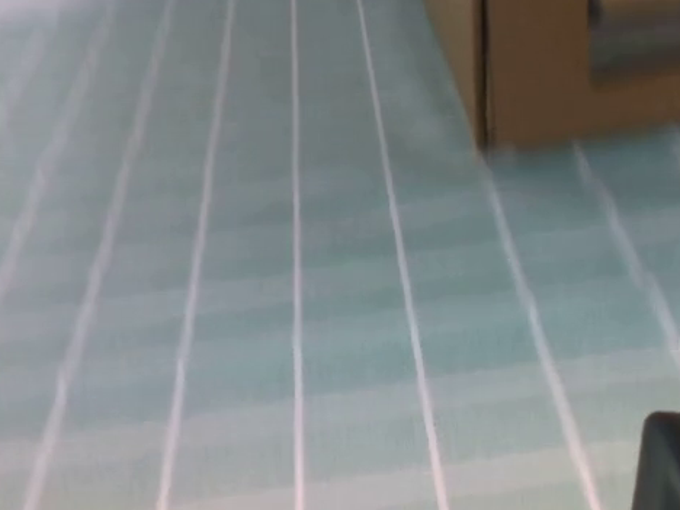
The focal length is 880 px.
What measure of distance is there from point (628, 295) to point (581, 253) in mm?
32

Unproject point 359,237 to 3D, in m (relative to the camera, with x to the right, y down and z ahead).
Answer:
(0.009, -0.008, 0.408)

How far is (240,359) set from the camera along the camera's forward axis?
354 mm

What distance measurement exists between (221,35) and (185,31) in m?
0.031

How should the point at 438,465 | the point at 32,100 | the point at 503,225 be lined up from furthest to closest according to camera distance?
the point at 32,100 > the point at 503,225 > the point at 438,465

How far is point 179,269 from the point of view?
409 mm

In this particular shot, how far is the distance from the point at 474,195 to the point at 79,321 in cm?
19.0

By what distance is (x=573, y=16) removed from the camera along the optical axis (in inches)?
15.74

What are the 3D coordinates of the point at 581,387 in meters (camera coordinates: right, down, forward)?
(0.088, 0.048, 0.316)

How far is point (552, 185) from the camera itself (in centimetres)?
41.9

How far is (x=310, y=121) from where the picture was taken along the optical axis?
1.650 feet

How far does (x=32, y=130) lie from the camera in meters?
0.542

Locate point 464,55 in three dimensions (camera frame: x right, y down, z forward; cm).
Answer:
(6.5, -10.4, 46.3)

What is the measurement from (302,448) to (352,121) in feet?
0.768

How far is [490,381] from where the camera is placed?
1.066 feet

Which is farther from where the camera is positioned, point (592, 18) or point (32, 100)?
point (32, 100)

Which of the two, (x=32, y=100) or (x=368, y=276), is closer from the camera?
(x=368, y=276)

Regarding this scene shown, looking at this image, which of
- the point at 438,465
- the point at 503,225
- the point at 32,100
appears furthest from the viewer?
the point at 32,100

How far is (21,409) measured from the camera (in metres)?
0.350

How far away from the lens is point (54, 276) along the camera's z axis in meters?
0.418

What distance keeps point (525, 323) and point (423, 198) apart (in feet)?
0.336

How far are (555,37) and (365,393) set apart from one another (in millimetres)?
190

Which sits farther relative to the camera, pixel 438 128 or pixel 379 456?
pixel 438 128
